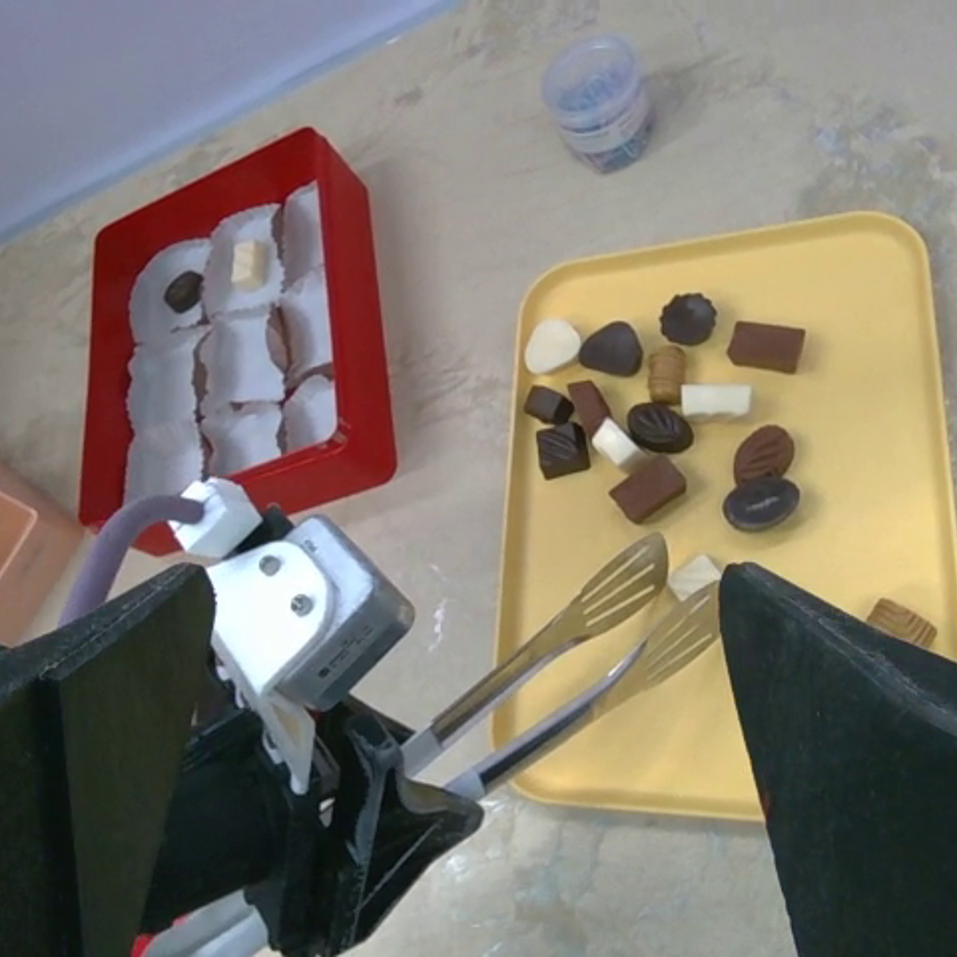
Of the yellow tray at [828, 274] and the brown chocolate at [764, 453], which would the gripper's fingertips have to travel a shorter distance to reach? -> brown chocolate
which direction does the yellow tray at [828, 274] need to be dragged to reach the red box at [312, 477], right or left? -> left
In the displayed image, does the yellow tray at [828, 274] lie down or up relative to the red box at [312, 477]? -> up
